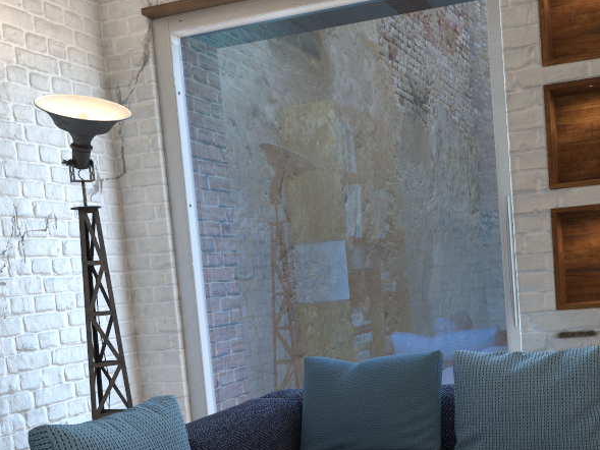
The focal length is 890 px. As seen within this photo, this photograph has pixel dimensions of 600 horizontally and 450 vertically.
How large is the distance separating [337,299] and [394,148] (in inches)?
26.9

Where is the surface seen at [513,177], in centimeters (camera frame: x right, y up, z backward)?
(79, 17, -330)

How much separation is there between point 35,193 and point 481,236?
179cm

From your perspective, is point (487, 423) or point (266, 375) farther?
point (266, 375)

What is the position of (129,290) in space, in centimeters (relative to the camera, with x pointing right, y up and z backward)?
(-78, -31, -415)

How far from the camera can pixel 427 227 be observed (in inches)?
146

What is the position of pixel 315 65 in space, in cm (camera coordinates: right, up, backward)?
(7, 66, -392)

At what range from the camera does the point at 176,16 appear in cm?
412

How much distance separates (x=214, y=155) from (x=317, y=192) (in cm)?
53

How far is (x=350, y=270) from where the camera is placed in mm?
3831

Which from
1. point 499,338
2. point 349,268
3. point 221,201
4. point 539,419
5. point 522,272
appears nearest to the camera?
point 539,419

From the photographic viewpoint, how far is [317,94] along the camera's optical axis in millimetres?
3912

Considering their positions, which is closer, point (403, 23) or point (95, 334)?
point (95, 334)

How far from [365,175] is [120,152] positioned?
115 cm

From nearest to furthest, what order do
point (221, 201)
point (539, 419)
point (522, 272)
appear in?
point (539, 419)
point (522, 272)
point (221, 201)

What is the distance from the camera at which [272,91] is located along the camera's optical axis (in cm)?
400

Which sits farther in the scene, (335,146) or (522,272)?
(335,146)

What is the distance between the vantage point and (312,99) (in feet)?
12.9

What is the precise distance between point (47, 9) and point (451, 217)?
73.2 inches

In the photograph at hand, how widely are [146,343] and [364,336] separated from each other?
104cm

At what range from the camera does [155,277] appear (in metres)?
4.10

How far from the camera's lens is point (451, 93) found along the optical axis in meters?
3.68

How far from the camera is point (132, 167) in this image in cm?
416
